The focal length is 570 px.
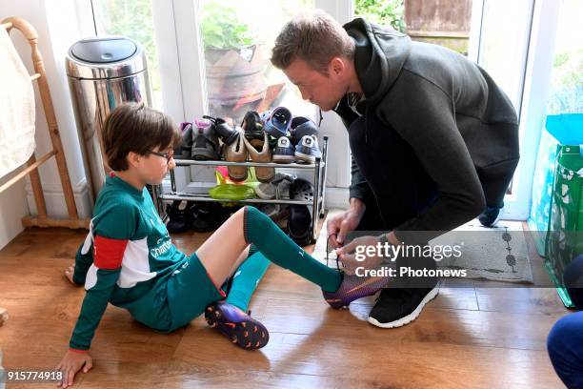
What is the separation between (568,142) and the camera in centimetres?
180

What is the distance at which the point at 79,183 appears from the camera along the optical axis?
229 cm

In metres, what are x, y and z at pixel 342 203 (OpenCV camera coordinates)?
(0.21, 0.04, 2.36)

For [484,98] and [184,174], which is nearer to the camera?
[484,98]

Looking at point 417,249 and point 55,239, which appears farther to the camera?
point 55,239

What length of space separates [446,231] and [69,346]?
1072mm

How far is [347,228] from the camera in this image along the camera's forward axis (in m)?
1.75

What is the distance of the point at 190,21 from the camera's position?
219 cm

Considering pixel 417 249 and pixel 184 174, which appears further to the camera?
pixel 184 174

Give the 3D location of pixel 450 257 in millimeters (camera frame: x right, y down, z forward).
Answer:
(552, 220, 1991)

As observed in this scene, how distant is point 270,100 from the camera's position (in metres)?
2.33

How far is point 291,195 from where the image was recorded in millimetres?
2184

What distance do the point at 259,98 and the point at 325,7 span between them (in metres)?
0.46

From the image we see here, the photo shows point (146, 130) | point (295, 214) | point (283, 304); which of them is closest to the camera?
point (146, 130)

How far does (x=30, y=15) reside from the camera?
2.04 meters

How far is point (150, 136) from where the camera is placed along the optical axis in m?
1.49

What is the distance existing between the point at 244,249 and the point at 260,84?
2.87ft

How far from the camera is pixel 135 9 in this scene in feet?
7.37

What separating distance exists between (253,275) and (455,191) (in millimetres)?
695

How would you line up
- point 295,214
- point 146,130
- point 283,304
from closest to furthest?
point 146,130 < point 283,304 < point 295,214

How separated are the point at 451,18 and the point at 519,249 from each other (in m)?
0.86

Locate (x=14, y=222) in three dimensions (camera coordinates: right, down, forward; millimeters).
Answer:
(-1080, 110, 2234)

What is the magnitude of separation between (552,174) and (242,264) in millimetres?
1036
